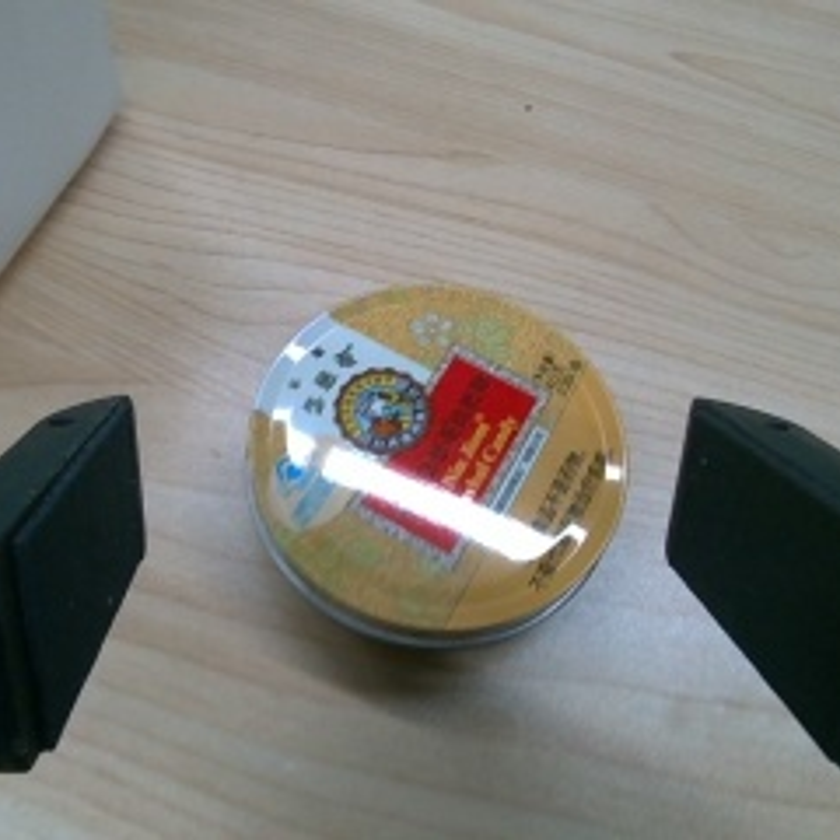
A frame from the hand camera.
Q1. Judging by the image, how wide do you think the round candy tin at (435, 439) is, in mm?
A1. 67 mm

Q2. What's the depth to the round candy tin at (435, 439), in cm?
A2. 14 cm

